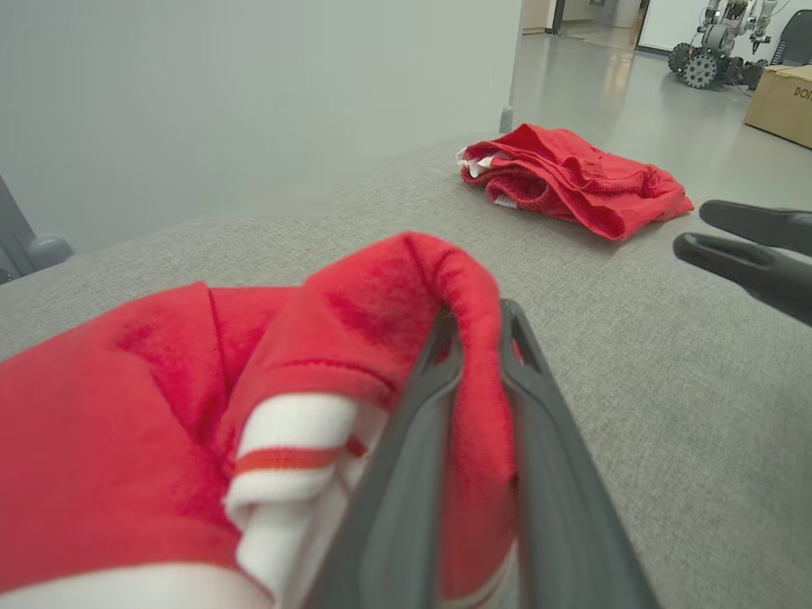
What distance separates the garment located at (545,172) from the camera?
0.303 m.

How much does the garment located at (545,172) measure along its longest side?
0.197 m.

